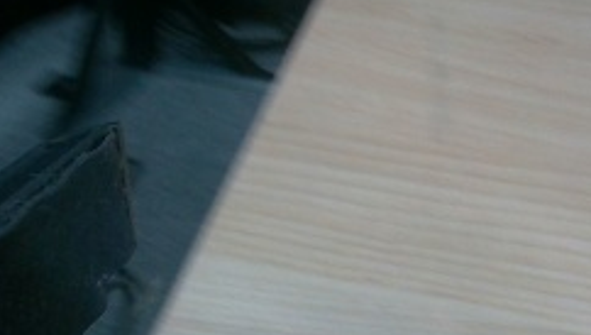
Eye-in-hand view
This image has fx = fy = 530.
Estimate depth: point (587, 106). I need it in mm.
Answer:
Approx. 269 mm
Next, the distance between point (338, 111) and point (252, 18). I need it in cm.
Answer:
Approx. 105.0 cm
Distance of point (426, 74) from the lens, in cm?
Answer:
Approx. 28.2 cm
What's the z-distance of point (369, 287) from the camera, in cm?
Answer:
Approx. 17.3 cm
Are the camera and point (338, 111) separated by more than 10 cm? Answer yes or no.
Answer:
Yes
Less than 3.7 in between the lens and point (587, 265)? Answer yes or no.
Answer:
No
